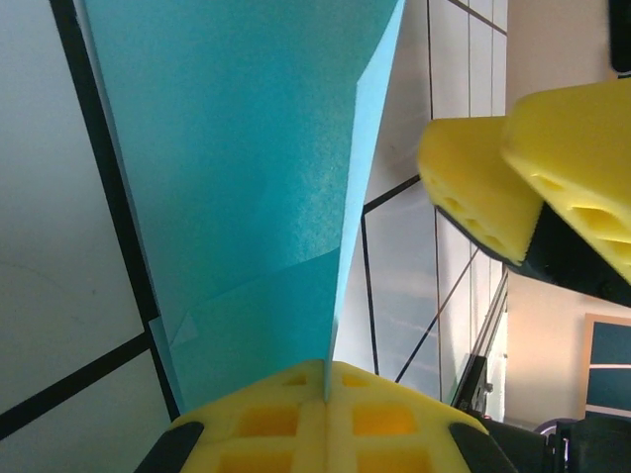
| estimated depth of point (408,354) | 9 inches |
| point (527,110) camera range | 4 inches |
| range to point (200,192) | 3 inches |
